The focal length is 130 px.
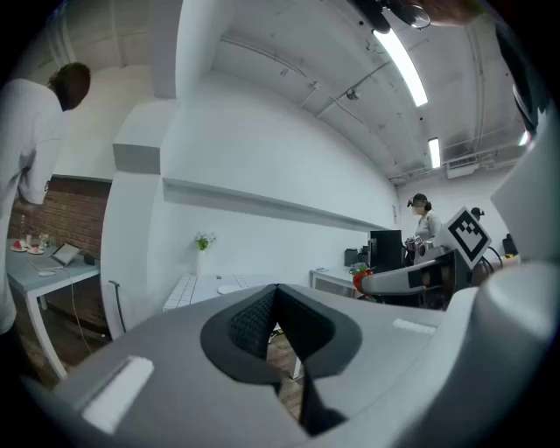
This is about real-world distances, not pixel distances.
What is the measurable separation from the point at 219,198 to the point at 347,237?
1.924 meters

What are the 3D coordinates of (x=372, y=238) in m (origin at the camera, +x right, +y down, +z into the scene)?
(1.035, 0.179, 1.290)

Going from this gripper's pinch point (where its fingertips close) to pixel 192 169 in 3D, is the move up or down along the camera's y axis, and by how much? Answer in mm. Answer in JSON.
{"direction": "up", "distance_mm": 466}

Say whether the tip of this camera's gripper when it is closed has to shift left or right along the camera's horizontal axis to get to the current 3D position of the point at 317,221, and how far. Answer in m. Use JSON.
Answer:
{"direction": "right", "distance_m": 0.482}

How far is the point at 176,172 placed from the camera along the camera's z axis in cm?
81.1

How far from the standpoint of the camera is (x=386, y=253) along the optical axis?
47.17 inches

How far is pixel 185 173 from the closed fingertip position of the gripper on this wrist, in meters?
1.115

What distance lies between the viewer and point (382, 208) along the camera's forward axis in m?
2.699

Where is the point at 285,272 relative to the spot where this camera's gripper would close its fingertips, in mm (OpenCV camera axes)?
(60, 485, 1251)

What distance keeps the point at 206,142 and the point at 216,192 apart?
17.66 inches

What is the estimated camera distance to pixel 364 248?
6.743 feet

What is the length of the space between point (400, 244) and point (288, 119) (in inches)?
80.10

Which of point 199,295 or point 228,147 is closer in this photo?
point 199,295

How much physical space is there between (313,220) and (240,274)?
106.5cm

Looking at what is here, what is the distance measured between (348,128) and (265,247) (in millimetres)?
2631

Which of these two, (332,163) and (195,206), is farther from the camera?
(332,163)

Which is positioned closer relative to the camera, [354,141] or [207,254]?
[207,254]

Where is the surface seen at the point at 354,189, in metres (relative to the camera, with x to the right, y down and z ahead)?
(1.296, -0.569, 2.055)

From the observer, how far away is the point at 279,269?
4.363 feet

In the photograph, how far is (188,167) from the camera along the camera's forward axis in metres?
0.861

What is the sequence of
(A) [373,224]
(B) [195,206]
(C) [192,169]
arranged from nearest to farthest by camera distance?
(C) [192,169] → (B) [195,206] → (A) [373,224]

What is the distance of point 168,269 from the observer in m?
0.835

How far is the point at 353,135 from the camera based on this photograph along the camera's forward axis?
2178 millimetres

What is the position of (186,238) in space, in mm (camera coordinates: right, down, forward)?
(-754, 131, 945)

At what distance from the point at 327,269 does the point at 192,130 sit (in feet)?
6.866

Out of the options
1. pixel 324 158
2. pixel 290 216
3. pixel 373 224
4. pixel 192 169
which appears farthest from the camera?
pixel 373 224

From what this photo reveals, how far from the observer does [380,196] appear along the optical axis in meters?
2.718
